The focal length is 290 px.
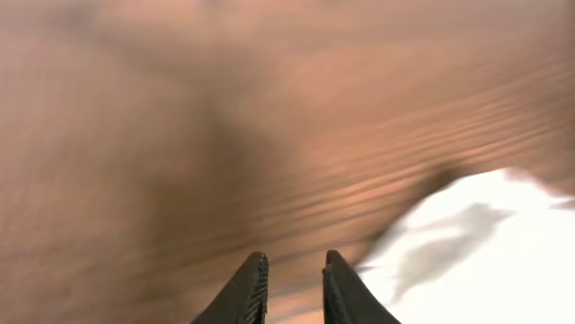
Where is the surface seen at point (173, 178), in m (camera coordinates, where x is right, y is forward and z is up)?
(-0.069, 0.174, -0.010)

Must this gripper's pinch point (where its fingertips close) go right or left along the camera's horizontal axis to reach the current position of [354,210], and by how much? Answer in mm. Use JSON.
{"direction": "right", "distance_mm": 43}

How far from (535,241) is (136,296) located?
269 millimetres

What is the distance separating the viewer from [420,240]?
0.193 m

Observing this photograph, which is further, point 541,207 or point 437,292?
point 541,207

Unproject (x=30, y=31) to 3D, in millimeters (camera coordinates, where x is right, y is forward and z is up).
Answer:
(-168, 188, 85)

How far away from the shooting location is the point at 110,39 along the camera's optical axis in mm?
198

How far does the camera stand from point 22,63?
0.179 metres

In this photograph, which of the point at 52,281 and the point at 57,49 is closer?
the point at 52,281

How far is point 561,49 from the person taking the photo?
0.311 meters

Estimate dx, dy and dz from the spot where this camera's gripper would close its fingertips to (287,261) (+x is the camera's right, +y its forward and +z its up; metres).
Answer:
(-0.001, 0.076, -0.024)

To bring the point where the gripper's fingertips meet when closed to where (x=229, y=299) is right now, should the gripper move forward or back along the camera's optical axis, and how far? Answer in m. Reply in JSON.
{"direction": "back", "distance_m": 0.032}

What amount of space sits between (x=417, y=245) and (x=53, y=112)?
0.242 m

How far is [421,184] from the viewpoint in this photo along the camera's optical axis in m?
0.210

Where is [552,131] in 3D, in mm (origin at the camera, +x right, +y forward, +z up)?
(238, 261, 28)

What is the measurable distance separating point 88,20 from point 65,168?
10.9cm

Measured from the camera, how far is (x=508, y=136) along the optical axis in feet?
0.809

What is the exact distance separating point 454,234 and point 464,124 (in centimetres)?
9.6

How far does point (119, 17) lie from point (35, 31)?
5.1 centimetres

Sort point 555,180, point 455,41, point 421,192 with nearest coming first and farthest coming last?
point 421,192, point 555,180, point 455,41

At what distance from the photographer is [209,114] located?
19.4 centimetres

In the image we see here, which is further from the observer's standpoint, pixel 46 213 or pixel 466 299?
pixel 466 299

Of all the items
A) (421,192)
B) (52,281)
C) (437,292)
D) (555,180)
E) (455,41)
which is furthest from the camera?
(455,41)

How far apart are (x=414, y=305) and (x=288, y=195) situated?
102 millimetres

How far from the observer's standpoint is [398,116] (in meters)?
0.228

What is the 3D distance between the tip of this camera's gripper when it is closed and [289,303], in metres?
0.081

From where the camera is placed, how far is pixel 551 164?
0.806 ft
